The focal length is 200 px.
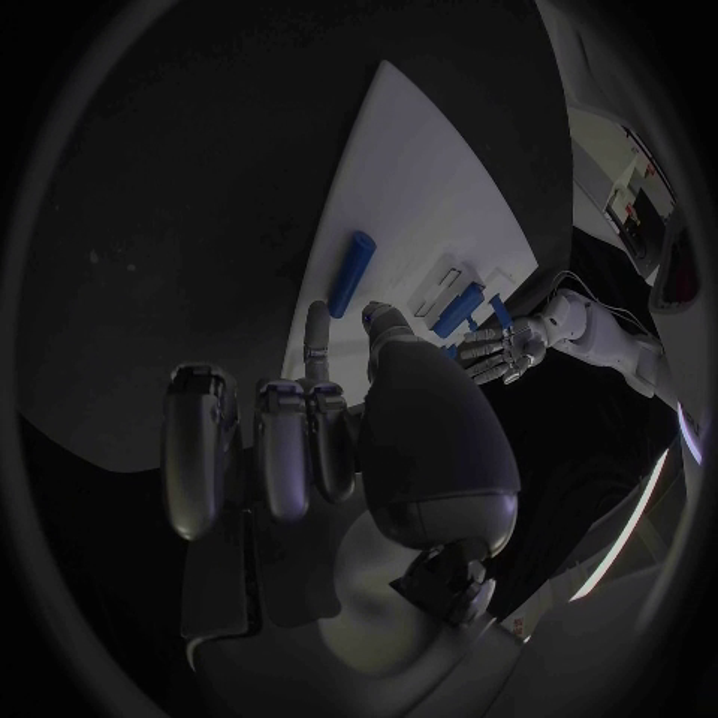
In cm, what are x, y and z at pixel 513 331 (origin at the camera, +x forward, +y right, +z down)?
(33.6, 32.7, -4.4)

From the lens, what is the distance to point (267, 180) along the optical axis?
7.7 cm

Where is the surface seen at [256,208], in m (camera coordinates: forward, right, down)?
(0.086, -0.050, -0.062)

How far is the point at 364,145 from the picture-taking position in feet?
0.25

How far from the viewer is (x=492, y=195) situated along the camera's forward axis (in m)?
0.12

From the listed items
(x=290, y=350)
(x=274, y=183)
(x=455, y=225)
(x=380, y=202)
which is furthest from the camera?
(x=290, y=350)

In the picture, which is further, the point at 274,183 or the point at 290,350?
the point at 290,350

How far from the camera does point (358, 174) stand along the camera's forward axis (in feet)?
0.29

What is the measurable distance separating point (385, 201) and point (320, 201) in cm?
3.8

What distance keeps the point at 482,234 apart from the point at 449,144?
0.09m

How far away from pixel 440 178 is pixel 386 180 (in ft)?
0.13

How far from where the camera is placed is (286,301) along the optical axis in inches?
5.61

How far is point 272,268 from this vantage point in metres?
0.12

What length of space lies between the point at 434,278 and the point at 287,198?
14.0 centimetres

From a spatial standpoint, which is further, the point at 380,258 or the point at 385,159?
the point at 380,258

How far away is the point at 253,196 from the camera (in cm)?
8.1

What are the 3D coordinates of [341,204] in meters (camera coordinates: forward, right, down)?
(0.100, -0.007, -0.069)

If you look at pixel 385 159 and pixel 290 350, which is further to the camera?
pixel 290 350

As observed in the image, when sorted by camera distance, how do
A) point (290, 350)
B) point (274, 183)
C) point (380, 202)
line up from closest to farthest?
1. point (274, 183)
2. point (380, 202)
3. point (290, 350)

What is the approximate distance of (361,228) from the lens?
0.12 metres

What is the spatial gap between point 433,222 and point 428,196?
20 mm

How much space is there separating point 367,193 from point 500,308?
0.26 metres

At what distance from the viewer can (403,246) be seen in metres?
0.14
